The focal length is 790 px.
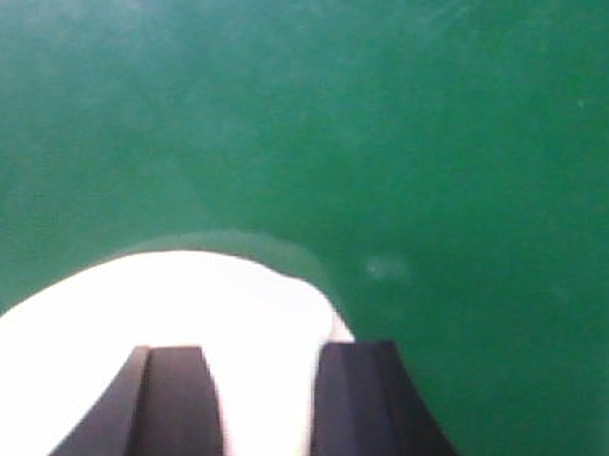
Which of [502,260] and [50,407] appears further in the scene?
[502,260]

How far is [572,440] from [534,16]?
0.292ft

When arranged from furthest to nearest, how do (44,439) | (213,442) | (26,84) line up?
(26,84), (44,439), (213,442)

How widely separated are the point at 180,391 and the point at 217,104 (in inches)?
3.31

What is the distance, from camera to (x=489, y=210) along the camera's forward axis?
169mm

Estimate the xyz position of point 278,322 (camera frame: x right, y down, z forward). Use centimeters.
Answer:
(-0.4, 1.4, 11.6)

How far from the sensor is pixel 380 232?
168 mm

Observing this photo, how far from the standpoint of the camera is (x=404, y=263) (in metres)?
0.168

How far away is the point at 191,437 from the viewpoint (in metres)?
0.087

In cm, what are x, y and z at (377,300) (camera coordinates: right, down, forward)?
(1.5, 1.5, 16.8)

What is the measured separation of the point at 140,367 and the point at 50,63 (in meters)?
0.088

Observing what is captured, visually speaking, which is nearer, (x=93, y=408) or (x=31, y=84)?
(x=93, y=408)

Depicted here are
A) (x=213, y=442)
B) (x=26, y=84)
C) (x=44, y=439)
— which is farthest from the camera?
(x=26, y=84)

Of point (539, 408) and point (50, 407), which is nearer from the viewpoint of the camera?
point (50, 407)

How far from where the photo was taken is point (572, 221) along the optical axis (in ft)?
0.555

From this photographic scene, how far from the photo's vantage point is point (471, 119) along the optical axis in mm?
169

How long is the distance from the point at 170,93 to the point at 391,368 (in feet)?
0.289

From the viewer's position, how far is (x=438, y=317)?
0.554 feet

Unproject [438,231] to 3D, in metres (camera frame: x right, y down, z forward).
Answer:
(0.028, 0.001, 0.168)

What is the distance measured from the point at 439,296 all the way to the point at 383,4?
0.207 ft

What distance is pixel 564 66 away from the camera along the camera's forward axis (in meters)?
0.170

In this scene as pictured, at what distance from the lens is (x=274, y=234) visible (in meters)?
0.166
